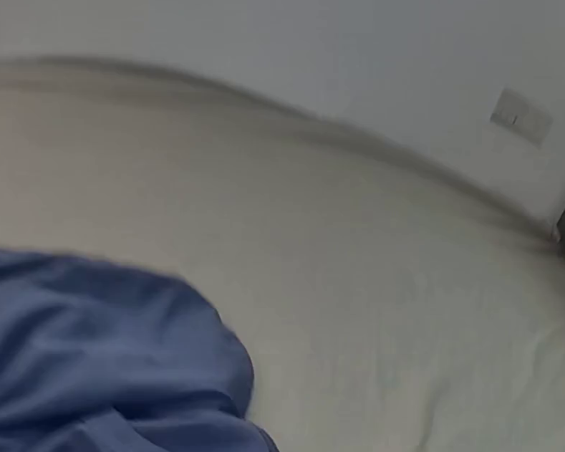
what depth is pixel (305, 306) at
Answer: 39.2 centimetres.
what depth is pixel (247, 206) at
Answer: 53.9 centimetres.
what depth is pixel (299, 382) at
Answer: 30.4 centimetres.
